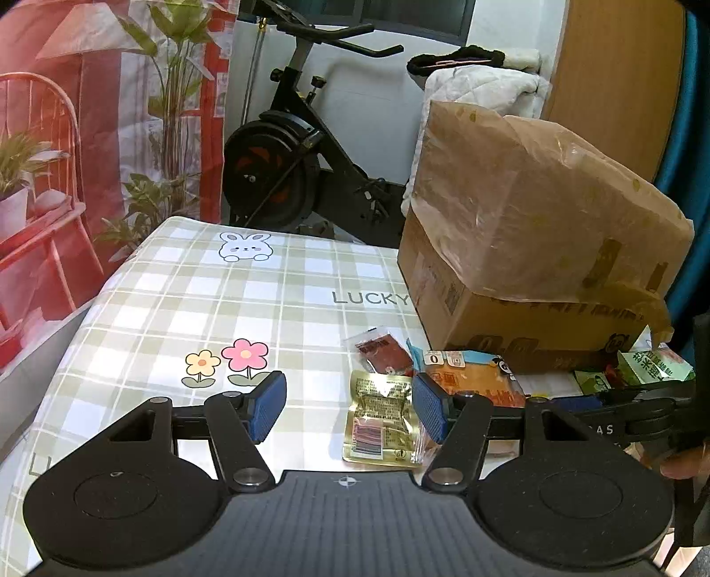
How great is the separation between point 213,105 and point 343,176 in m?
0.52

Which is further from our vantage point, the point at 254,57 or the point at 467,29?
the point at 254,57

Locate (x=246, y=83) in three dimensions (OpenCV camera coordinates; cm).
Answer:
(-48.2, -100.5, 125.9)

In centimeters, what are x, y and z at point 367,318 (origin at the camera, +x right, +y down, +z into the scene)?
(1.8, 2.0, 34.3)

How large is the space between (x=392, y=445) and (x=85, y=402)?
249 millimetres

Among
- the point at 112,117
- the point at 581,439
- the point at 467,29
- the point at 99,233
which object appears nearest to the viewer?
the point at 581,439

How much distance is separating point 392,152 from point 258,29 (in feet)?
2.96

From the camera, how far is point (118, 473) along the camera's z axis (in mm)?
50

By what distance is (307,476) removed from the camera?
0.06m

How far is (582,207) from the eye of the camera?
0.619 feet

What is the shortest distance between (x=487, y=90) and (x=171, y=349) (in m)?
0.87

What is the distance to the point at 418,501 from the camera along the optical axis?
0.171ft

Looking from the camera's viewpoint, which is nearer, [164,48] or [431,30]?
[164,48]

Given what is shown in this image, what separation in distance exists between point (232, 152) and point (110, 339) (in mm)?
1192

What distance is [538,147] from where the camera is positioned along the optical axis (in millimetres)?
170

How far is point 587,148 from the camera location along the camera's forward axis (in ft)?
0.55

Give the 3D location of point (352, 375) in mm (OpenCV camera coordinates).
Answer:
(2, 65, 276)

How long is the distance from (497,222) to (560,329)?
139 millimetres

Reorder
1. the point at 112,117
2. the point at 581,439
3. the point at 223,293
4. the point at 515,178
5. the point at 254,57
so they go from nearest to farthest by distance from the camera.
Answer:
the point at 581,439 → the point at 515,178 → the point at 223,293 → the point at 112,117 → the point at 254,57

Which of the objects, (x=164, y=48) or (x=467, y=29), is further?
(x=467, y=29)

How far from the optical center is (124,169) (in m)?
0.65

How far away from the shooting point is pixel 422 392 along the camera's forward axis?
0.12 metres

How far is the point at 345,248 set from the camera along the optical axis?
17.97 inches
